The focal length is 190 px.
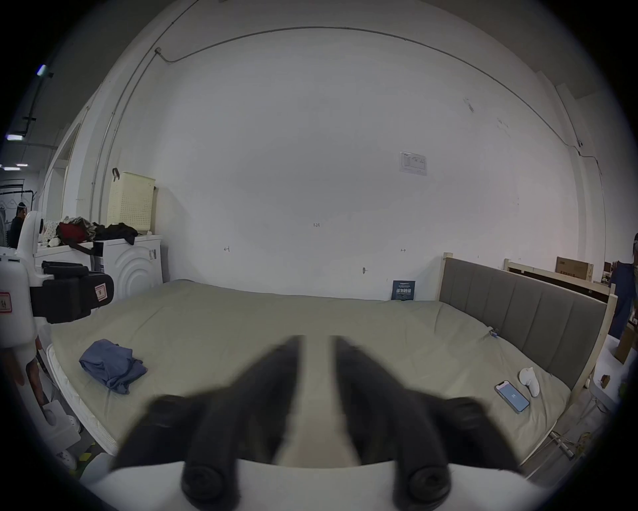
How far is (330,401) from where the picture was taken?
0.382 m

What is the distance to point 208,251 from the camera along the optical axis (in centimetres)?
126.2

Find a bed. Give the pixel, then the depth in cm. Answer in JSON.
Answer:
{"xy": [276, 321], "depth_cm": 79.4}

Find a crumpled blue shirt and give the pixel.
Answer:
(111, 364)

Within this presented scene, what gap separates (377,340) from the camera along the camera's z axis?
0.674m

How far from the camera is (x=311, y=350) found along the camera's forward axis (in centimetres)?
60.3

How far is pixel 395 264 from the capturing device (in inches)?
48.49

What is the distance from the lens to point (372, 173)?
3.838 ft

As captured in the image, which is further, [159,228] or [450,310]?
[159,228]

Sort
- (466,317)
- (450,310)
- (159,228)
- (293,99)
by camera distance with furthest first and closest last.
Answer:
(159,228) → (293,99) → (450,310) → (466,317)

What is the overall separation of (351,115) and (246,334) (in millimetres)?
1495

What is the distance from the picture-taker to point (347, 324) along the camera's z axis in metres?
0.813

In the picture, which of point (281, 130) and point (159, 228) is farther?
point (159, 228)

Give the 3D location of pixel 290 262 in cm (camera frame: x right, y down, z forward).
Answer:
(-18.8, 4.5, 124.9)

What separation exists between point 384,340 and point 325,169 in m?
1.062

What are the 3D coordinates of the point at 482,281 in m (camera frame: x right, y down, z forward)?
(0.843, 0.133, 0.731)

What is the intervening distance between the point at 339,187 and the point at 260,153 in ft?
2.014

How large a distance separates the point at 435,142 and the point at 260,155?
1332 mm

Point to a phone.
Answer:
(510, 397)

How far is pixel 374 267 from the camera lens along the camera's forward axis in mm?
1239
